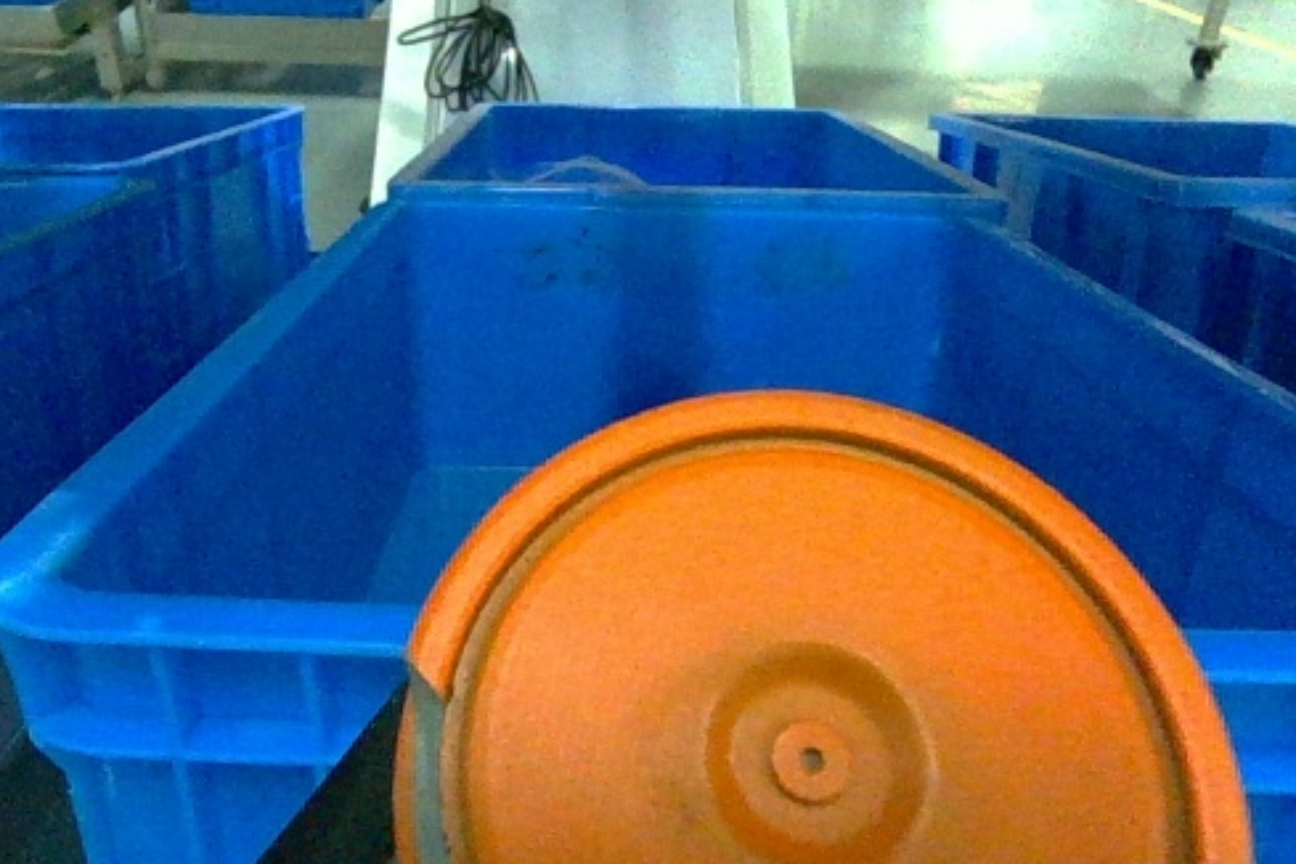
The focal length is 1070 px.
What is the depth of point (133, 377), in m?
0.602
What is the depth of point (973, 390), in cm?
54.8
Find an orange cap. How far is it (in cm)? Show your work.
Pixel: (809, 738)
Edges: (409, 718), (1217, 718)
Span in pixels = 1217 - 409 = 808 px
Actual span ≈ 4.8 cm
Depth = focal length * actual span / span in pixels = 1070 * 4.8 / 808 = 6.4 cm
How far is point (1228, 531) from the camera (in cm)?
32.3
